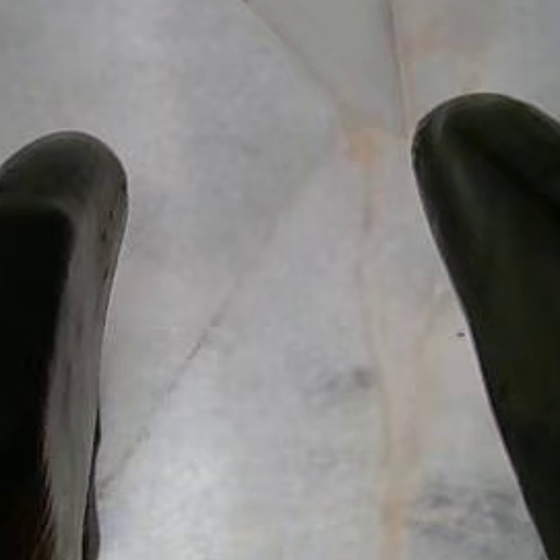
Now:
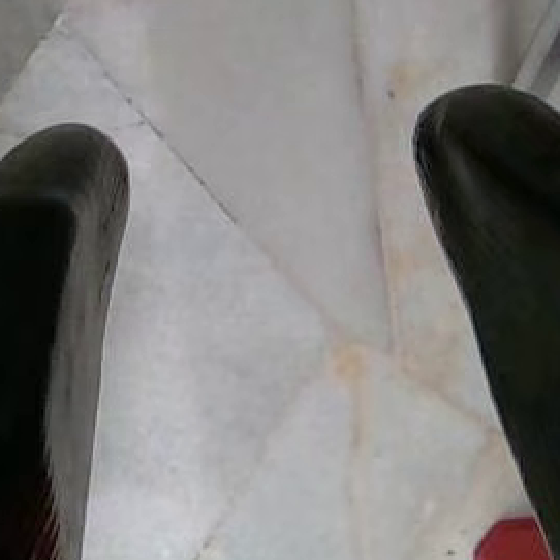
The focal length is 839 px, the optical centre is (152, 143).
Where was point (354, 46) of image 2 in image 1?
out of view
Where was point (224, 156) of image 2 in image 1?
out of view
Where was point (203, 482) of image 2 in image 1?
[213, 261]
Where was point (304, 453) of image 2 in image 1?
[315, 235]
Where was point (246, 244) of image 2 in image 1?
[258, 25]
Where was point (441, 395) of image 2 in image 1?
hidden
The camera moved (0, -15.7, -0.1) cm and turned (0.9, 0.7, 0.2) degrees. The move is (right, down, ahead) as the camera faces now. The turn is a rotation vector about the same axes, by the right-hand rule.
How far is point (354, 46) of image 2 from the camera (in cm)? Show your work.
In image 1: out of view, so can't triangulate
Estimated depth ≈ 65.7 cm
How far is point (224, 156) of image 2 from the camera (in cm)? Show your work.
In image 1: out of view, so can't triangulate
Estimated depth ≈ 64.6 cm
